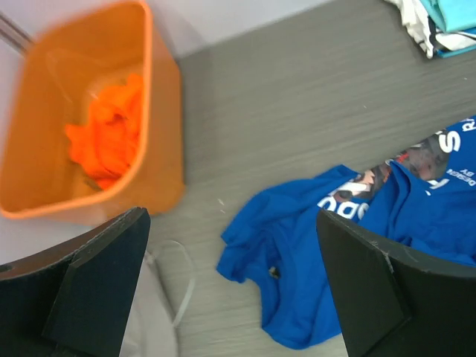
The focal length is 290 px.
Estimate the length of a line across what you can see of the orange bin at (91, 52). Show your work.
Real span ≈ 38.1 cm
Edges: (85, 15), (93, 224)
Apparent span = √((93 - 85)² + (224 - 15)²) = 209 px
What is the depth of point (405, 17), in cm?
49.8
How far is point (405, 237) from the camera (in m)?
0.386
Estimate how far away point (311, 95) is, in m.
0.534
